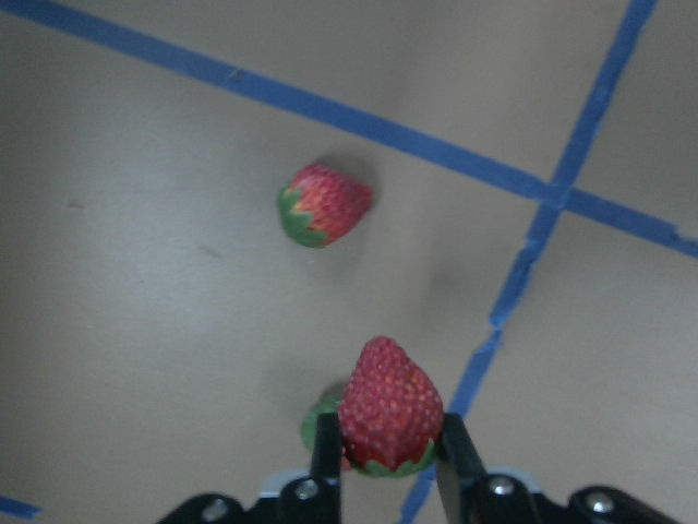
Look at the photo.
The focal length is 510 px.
true width of the strawberry near [323, 202]: 3 centimeters
the strawberry near [323, 202] depth from viewpoint: 18 centimeters
